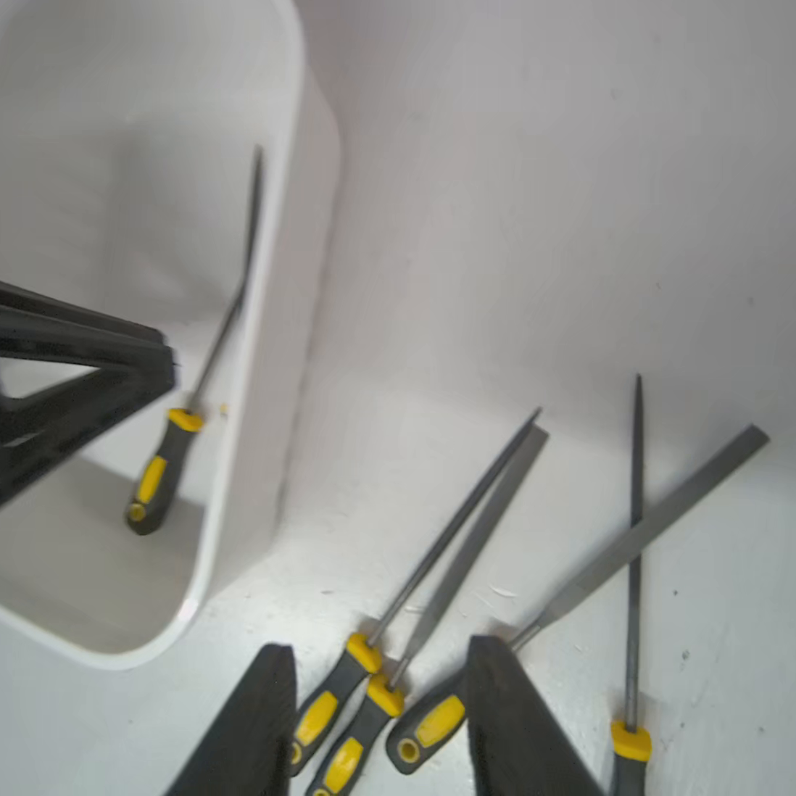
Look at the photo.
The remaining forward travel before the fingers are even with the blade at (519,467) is ten centimetres.
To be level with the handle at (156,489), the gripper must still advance twelve centimetres.
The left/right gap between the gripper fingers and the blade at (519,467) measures seven centimetres right.
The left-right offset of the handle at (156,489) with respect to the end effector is nine centimetres left.
